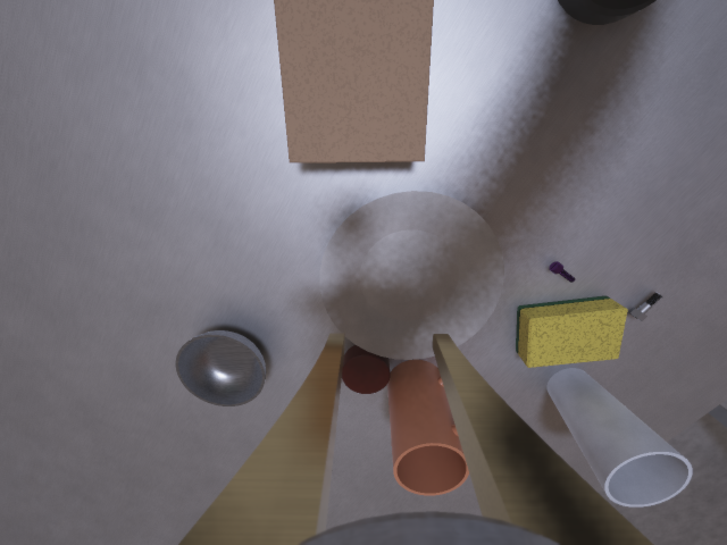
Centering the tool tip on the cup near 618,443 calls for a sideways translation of 8 in to the right.
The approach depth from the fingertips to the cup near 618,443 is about 3 in.
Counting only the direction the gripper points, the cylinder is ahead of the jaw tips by 6 in.
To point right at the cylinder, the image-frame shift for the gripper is down.
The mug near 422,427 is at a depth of 11 in.
